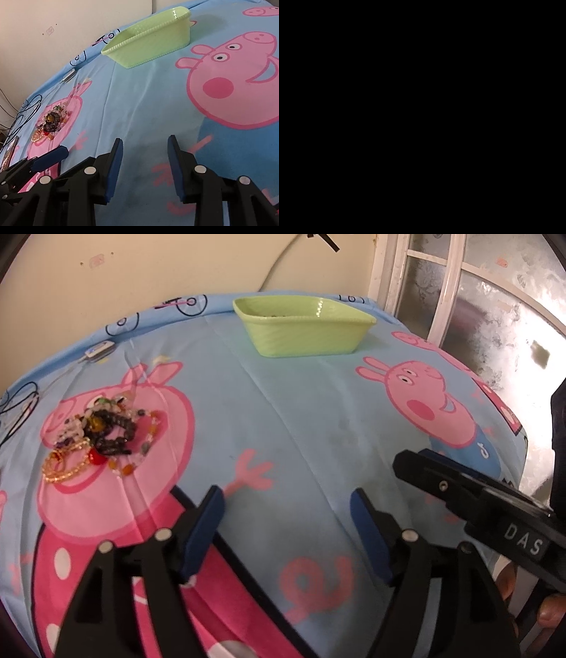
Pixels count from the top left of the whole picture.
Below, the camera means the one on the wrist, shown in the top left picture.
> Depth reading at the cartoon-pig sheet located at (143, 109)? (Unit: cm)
17.2 centimeters.
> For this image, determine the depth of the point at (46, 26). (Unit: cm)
44.6 centimeters.
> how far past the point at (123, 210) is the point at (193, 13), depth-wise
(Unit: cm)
26.4 centimeters.
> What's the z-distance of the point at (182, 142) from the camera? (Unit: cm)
12.0 centimeters.
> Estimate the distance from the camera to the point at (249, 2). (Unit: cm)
26.3 centimeters.
